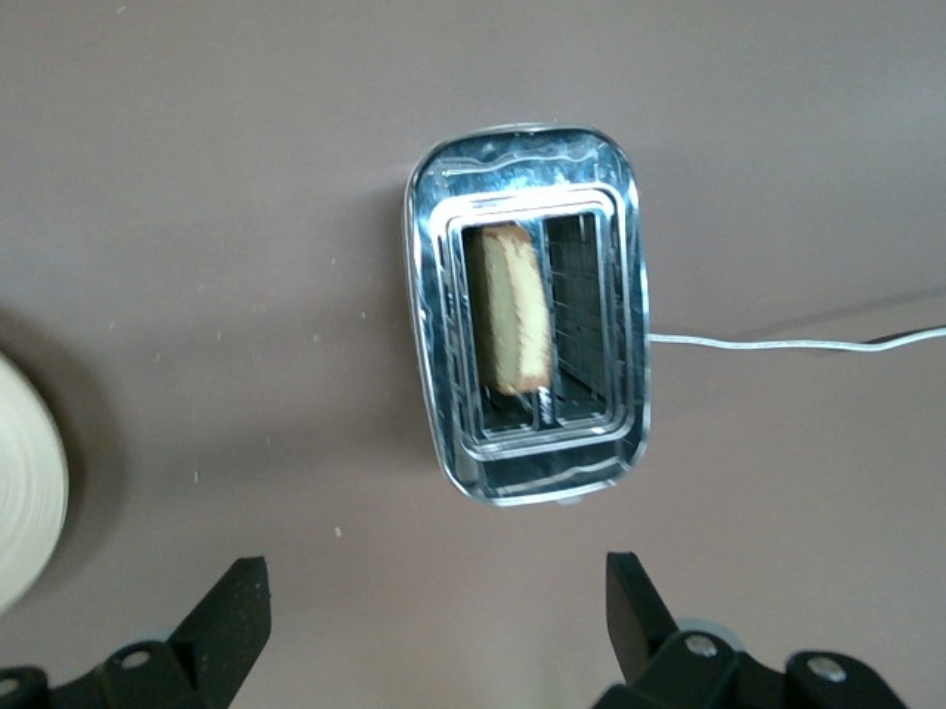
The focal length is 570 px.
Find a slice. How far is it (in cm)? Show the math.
Location: (504, 276)
Edges: (499, 224), (520, 393)
Apparent span = √((520 − 499)² + (393 − 224)²) = 170 px
Real span ≈ 10.3 cm
Depth = focal length × real span ÷ apparent span = 570 × 10.3 ÷ 170 = 34.5 cm
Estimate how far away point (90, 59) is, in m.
0.46
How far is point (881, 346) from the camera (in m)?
0.61
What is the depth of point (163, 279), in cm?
50.1
